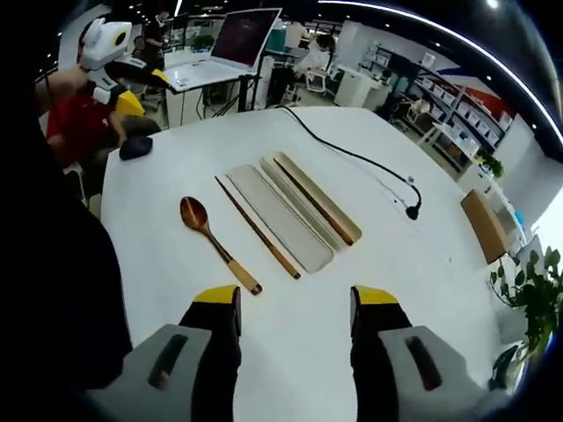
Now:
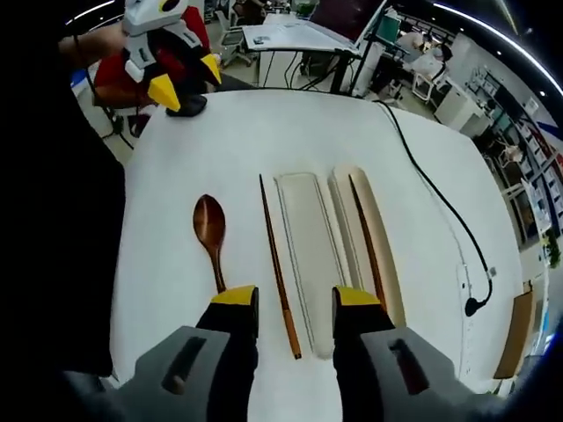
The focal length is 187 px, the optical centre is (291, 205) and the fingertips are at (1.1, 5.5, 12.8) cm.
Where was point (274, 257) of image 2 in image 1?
[248, 221]
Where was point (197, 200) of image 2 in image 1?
[180, 202]
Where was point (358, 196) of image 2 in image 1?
[286, 169]
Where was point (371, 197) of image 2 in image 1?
[295, 167]
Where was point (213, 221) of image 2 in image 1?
[197, 212]
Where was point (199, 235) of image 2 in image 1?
[189, 224]
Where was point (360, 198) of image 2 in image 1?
[288, 170]
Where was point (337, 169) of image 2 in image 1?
[265, 157]
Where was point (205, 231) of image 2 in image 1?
[194, 219]
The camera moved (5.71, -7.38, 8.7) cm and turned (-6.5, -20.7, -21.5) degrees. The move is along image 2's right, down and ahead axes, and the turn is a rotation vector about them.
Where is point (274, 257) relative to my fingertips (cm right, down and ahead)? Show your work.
Same point in image 1: (248, 221)
Lens distortion: small
Without the rotation = (248, 221) rotated by (6.5, 20.7, 21.5) degrees = (316, 196)
Disparity in y = 196 − 257 = -61 px
Pixels from centre = 196 − 205 = -9 px
Depth = (focal length × move down − pixels from centre × move ahead) ÷ disparity = (187 × (-7.38) − (-9) × 8.7) ÷ (-61) = (-1380.06 − (-78.3)) ÷ (-61) = -1301.76 ÷ (-61) = 21.3 cm
Right of the camera ≈ -2.0 cm
Down from the camera ≈ 6.2 cm
Offset = (right, down, depth) − fingertips = (-2.0, 6.2, 21.3) − (1.1, 5.5, 12.8) = (-3.1, 0.7, 8.5) cm
Would the fingertips close on that exact spot? no
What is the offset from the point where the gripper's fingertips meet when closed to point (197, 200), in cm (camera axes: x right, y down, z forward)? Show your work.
Same point in image 1: (180, 202)
Lens distortion: too large to triangulate
Estimated depth ≈ 22.3 cm
Right of the camera ≈ -12.3 cm
Down from the camera ≈ -0.7 cm
Offset = (right, down, depth) − fingertips = (-12.3, -0.7, 22.3) − (1.1, 5.5, 12.8) = (-13.4, -6.2, 9.5) cm
Would the fingertips close on that exact spot? no
